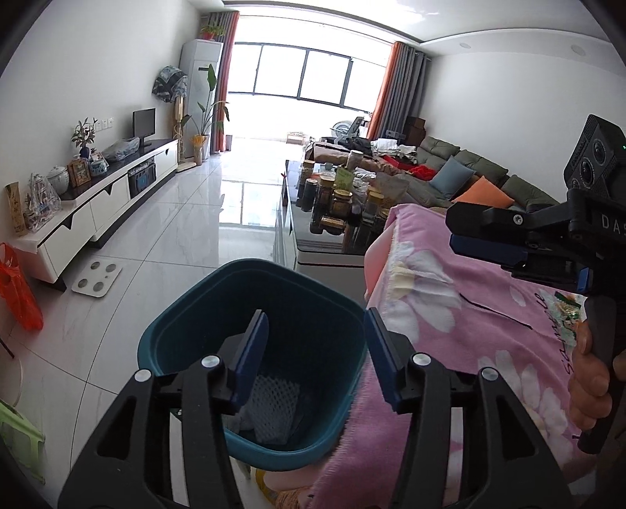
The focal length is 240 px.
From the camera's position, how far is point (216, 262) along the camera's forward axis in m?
1.239

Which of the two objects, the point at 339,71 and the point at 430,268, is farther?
the point at 339,71

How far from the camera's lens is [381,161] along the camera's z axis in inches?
99.53

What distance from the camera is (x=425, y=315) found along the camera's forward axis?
0.192m

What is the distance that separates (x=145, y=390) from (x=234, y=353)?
0.122 feet

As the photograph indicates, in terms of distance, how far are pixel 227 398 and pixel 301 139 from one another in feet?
14.975

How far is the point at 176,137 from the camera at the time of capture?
2255mm

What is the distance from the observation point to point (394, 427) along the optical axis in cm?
10.9

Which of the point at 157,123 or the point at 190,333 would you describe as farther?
the point at 157,123

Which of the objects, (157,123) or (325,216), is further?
(157,123)

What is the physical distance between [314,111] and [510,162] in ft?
12.274

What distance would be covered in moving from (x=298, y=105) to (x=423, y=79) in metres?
2.424

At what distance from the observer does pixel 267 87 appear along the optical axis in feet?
12.502

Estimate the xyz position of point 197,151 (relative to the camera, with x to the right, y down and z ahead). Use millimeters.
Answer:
(-1484, -1264, 2554)

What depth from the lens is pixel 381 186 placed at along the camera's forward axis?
110.9 cm

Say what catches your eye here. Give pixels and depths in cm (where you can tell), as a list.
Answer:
- teal bin (300, 339): 29.3 cm
- green wrapper (569, 317)

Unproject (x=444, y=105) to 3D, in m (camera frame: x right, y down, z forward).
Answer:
(1.786, -2.060, 2.536)

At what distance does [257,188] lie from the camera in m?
2.262
